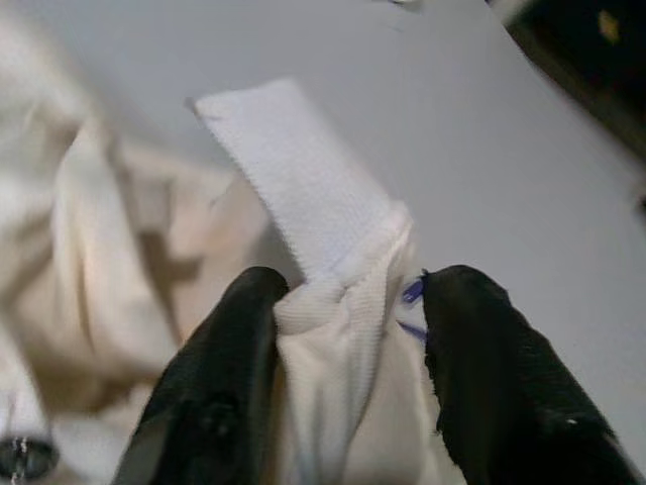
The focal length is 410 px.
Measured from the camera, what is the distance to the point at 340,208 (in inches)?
3.75

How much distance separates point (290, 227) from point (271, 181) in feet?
0.041

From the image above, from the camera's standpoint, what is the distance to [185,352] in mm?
69

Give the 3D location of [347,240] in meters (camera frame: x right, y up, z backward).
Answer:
(0.006, -0.001, -0.092)

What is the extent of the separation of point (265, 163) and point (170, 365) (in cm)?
5.1

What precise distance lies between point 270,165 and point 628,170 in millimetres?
998

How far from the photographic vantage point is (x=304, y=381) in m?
0.078

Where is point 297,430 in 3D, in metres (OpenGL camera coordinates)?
(-0.005, -0.037, -0.077)

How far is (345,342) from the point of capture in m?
0.082

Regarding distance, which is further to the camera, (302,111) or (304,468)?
(302,111)

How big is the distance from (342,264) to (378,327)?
0.016 meters

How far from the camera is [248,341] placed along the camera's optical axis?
0.071 meters

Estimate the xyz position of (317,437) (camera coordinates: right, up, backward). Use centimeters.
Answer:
(-0.1, -3.9, -7.8)

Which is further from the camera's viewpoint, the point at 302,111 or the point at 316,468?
the point at 302,111

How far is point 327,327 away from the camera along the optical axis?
0.267 ft

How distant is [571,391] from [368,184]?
0.198ft

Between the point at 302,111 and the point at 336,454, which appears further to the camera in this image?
the point at 302,111

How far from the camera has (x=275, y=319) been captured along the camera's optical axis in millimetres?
80

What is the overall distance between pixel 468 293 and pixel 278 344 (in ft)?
0.130

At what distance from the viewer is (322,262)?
0.090m

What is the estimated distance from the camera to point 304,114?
4.26 inches
